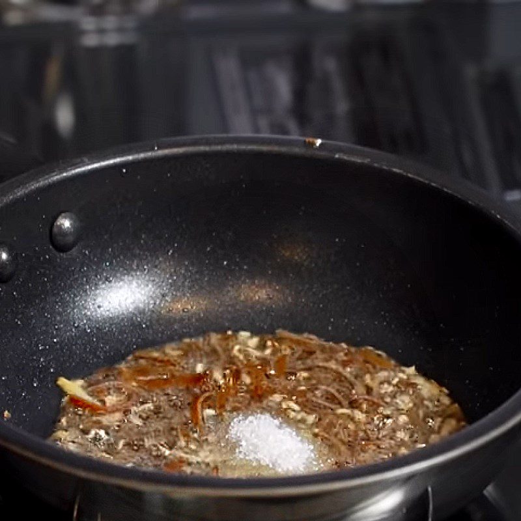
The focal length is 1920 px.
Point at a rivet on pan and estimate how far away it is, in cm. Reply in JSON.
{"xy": [65, 232], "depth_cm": 81.5}
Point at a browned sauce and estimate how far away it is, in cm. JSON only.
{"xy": [254, 380], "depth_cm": 80.2}
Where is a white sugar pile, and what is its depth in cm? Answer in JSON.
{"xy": [271, 443], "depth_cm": 75.9}
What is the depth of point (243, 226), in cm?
85.3
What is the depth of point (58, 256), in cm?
82.1
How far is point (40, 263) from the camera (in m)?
0.812
